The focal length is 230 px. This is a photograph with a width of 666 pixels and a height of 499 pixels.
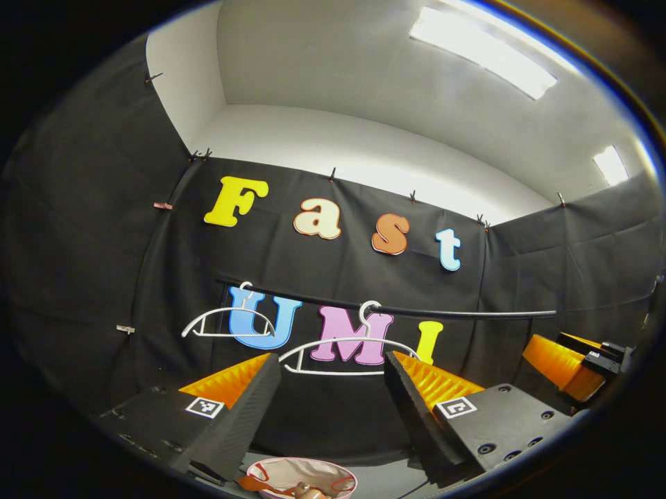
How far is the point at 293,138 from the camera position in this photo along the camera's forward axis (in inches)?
75.38

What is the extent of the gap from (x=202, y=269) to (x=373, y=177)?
1509 mm

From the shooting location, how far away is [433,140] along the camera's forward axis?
1.987 meters

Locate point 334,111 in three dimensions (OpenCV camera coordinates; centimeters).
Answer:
(1.3, -180.4, 209.7)

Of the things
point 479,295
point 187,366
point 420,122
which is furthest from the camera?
point 420,122

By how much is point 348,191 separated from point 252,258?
2.153ft

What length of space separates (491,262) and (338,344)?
0.988 m

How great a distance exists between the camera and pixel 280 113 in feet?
6.847

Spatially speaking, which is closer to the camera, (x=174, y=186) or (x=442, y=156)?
(x=174, y=186)

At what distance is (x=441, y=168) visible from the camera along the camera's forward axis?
1810 mm

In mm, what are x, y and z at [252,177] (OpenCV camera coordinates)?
(-457, -472, 1147)

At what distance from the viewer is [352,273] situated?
3.287ft

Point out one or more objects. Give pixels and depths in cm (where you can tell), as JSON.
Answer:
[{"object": "black rail", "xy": [442, 313], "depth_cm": 37.9}, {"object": "clothes", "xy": [293, 485]}, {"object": "hamper", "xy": [333, 471]}]

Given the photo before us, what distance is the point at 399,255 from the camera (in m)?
1.070

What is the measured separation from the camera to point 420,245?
1098 millimetres

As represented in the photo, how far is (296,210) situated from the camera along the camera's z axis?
3.576ft

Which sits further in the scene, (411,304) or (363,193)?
(363,193)

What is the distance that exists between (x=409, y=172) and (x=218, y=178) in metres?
1.550
